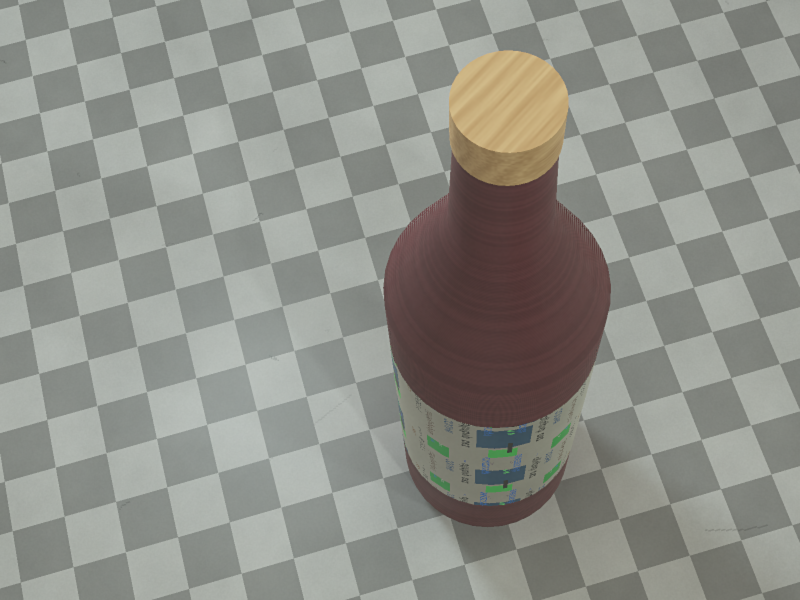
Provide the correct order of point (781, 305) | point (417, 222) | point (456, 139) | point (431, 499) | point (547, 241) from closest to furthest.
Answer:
point (456, 139), point (547, 241), point (417, 222), point (431, 499), point (781, 305)

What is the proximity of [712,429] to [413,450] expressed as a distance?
15.5cm

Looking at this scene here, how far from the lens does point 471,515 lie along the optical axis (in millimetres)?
561

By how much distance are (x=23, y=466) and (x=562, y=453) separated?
10.21 inches

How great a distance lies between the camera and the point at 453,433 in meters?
0.46

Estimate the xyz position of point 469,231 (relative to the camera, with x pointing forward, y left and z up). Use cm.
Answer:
(35.8, -2.0, 1.9)

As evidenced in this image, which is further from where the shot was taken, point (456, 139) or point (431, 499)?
point (431, 499)

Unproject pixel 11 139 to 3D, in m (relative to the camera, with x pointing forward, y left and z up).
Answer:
(0.671, 0.207, 0.085)

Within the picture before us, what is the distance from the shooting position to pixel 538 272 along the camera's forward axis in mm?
375

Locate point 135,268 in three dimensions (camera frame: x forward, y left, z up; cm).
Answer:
(63.8, 13.4, 1.6)

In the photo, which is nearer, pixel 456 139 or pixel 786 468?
pixel 456 139

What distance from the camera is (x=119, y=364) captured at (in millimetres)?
618

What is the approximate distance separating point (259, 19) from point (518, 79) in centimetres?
40.3

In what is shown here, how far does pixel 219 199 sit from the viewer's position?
652 millimetres

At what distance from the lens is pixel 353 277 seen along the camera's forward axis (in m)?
0.63

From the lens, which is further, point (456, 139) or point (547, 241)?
point (547, 241)

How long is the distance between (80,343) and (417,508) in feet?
0.61

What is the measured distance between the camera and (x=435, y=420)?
45.5 centimetres

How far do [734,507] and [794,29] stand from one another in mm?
267

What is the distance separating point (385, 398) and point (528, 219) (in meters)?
0.27

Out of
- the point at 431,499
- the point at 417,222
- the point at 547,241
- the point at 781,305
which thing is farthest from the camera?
the point at 781,305

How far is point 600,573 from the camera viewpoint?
56.7 cm

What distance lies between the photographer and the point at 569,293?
1.280 feet
